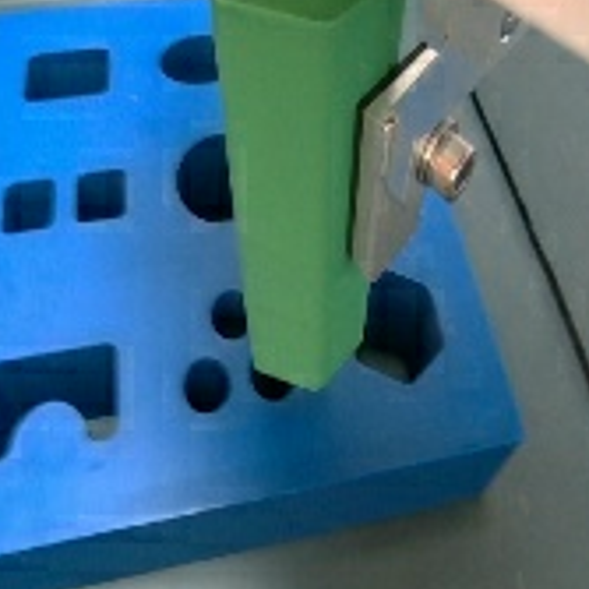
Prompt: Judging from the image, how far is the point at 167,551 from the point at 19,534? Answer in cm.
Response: ~5.5 cm

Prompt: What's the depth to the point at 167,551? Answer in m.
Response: ~0.218 m

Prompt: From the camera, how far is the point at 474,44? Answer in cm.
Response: ~9.6 cm

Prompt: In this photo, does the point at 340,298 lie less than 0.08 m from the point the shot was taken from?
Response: no

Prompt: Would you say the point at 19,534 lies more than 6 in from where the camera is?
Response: yes

